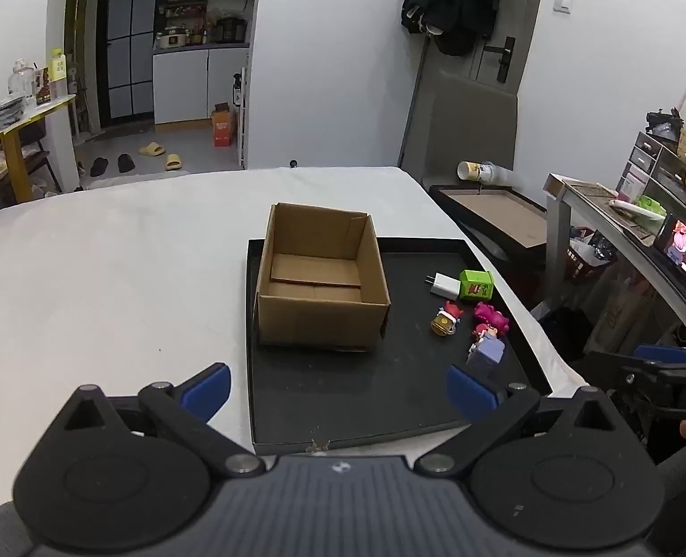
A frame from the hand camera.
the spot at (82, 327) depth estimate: 385 millimeters
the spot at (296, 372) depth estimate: 406 millimeters
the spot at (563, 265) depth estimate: 678 millimeters
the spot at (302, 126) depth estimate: 1682 millimeters
